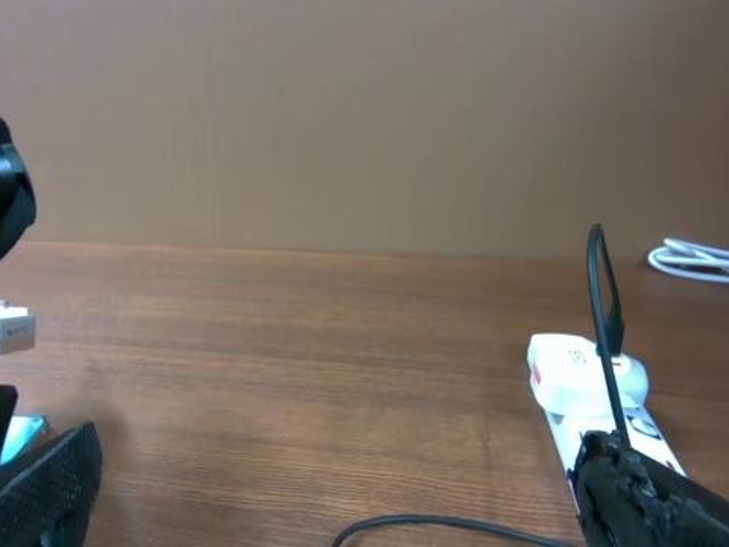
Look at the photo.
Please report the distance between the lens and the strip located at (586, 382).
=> Depth: 328 mm.
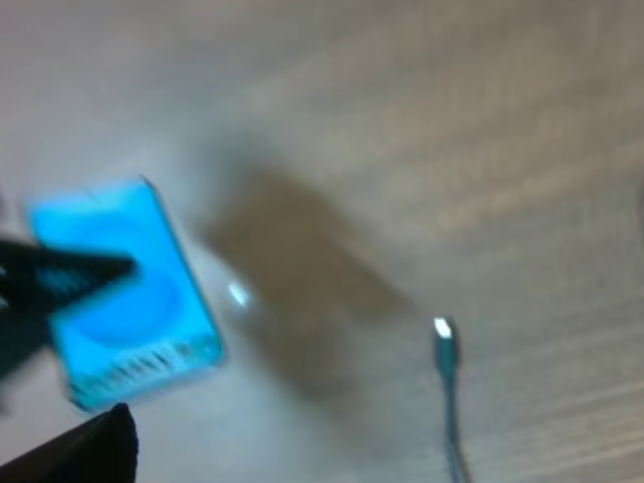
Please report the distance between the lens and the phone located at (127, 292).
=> Depth: 310 mm.
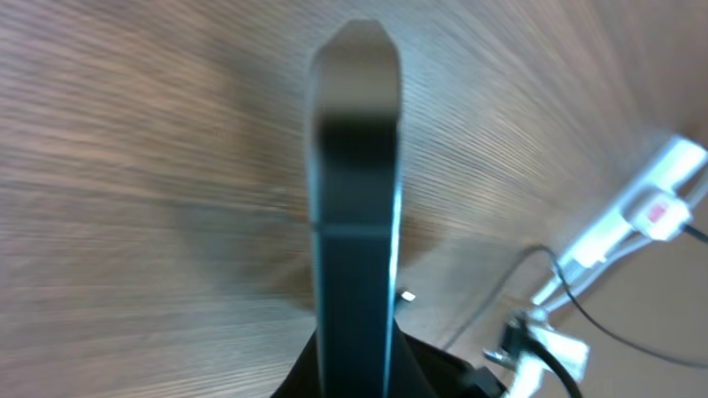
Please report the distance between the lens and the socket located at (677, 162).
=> Depth: 396 mm.
